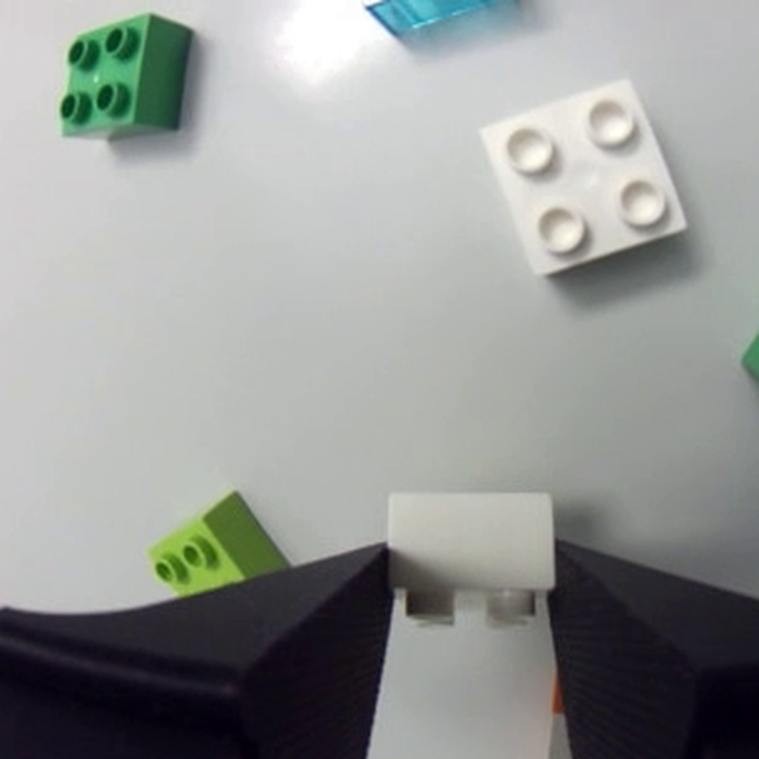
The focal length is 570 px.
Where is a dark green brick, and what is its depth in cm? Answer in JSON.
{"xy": [125, 73], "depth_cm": 10.7}
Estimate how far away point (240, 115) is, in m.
0.123
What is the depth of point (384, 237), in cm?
12.7
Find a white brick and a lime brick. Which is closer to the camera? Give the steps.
White brick: at (471, 533), depth ≈ 10.3 cm
Lime brick: at (222, 533), depth ≈ 14.4 cm
Depths: 10.3 < 14.4
Closer: white brick
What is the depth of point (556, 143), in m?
0.096
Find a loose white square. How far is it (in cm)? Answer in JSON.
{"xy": [591, 180], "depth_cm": 9.7}
